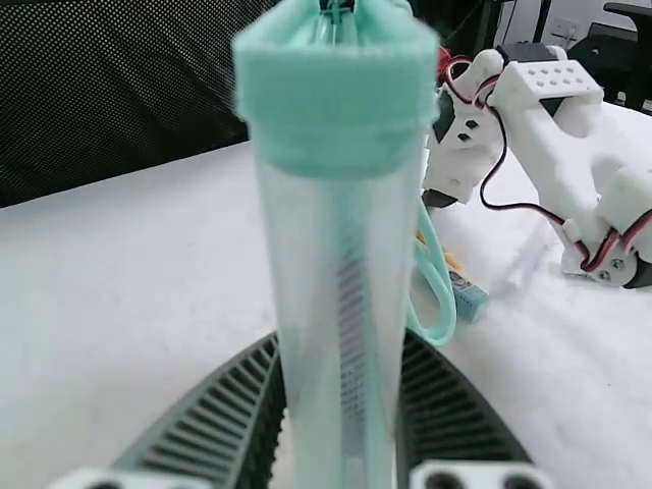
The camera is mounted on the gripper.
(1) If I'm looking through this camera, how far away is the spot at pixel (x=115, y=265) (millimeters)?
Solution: around 375 millimeters
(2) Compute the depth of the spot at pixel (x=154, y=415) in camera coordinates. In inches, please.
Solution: around 10.5 inches
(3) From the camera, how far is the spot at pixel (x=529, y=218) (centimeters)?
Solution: around 40.6 centimeters
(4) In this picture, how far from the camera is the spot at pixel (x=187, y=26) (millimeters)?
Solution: around 480 millimeters
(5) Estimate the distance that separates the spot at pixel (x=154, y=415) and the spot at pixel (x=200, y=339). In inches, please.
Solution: around 2.2 inches
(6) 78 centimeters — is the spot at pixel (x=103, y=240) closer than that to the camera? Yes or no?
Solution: yes
